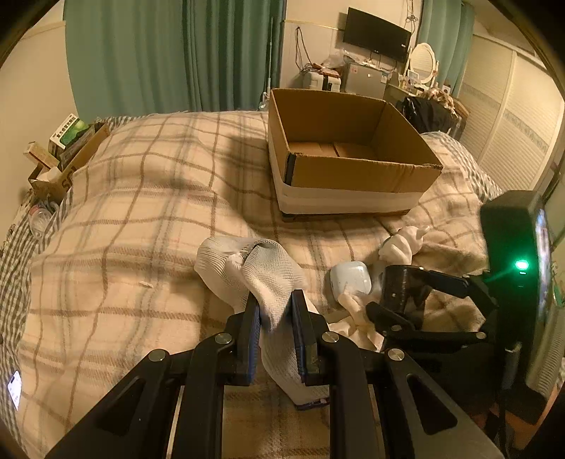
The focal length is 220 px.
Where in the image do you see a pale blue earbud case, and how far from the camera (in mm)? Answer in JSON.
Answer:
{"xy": [349, 279], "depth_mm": 233}

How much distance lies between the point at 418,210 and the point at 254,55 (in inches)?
86.60

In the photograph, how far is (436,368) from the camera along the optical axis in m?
0.078

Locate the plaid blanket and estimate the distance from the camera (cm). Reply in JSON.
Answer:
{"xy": [141, 212], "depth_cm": 19.3}

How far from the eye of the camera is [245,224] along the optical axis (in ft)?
0.781

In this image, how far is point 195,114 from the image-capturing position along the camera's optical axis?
337mm

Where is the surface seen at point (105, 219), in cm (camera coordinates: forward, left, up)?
(17.6, 17.8, 2.4)

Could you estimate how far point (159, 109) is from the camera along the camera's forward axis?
1.206 meters

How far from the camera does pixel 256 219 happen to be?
0.911ft

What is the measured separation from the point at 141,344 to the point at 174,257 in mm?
77

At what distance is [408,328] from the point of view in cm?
12.0

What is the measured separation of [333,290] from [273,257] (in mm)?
132

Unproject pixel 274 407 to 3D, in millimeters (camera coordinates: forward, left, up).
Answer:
(107, 0, -104)

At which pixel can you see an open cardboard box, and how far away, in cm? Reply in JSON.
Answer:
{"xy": [353, 176], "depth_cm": 21.5}

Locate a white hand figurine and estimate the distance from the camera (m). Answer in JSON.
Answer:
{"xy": [402, 243], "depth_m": 0.222}

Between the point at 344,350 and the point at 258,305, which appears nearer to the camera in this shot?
the point at 344,350

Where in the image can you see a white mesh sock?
[257, 268]

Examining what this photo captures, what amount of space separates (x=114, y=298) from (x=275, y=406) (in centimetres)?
14.3

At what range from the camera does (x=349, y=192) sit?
9.29 inches

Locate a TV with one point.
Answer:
[378, 35]

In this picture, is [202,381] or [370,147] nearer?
[202,381]

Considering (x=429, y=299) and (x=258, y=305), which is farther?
(x=429, y=299)

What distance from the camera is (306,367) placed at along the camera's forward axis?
0.067 metres
